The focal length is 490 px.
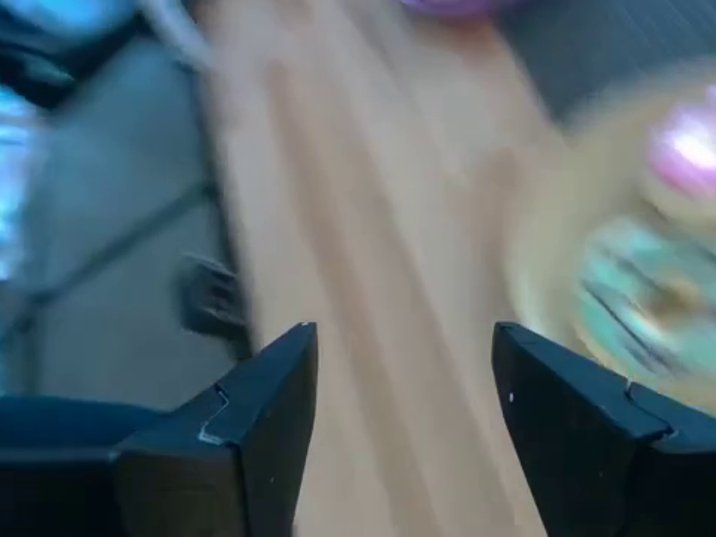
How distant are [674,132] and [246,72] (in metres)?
0.369

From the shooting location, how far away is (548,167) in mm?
291

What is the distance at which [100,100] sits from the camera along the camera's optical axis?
0.596m

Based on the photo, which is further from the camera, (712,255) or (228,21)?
(228,21)

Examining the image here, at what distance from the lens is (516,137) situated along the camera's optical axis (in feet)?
1.031

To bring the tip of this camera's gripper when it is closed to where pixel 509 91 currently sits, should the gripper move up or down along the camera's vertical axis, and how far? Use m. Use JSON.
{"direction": "up", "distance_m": 0.139}

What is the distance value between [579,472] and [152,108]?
0.567 meters

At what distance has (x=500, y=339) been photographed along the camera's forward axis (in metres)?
0.102

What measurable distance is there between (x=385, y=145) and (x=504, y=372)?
28.8 centimetres

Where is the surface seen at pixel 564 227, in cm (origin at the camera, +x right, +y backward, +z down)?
(12.1, -27.9, -2.4)

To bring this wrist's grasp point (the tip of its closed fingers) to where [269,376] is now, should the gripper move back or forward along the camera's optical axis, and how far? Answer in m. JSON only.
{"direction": "back", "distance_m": 0.031}

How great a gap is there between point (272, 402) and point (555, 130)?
0.290 m

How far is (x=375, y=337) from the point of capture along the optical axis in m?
0.321

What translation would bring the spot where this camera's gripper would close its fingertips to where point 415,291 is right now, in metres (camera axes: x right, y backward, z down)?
(0.024, -0.208, -0.004)

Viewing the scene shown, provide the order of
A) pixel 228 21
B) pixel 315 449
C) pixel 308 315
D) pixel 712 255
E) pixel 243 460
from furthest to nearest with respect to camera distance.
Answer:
pixel 228 21 > pixel 308 315 > pixel 315 449 > pixel 712 255 > pixel 243 460

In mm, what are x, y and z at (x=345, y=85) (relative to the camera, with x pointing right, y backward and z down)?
(-10, -402, -151)

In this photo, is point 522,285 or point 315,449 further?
point 315,449

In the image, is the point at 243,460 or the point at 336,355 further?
the point at 336,355

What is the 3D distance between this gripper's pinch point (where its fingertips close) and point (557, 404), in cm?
3.7

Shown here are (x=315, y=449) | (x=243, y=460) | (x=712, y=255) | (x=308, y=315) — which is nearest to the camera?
(x=243, y=460)

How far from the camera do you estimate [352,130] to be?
0.383 meters

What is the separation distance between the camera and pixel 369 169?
36.4 centimetres

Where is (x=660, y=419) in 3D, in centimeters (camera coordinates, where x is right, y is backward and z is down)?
(4.0, -6.3, 2.0)

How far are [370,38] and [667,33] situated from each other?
0.219 meters

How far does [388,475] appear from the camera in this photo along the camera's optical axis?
0.291 metres

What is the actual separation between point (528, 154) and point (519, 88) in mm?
51

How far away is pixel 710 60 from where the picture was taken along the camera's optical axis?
0.270m
